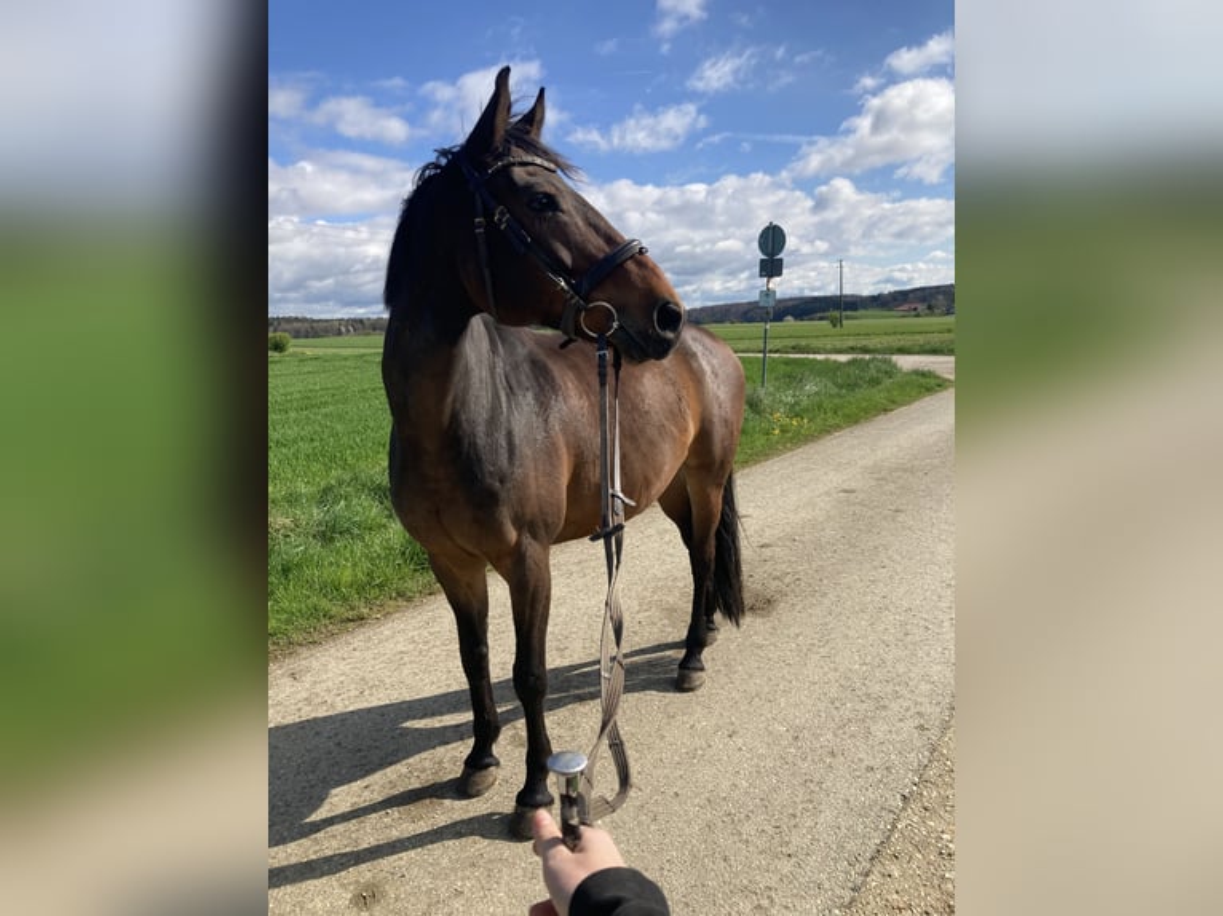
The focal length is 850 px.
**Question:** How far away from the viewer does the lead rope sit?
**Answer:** roughly 1.93 metres

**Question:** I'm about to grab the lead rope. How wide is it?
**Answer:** roughly 0.02 metres

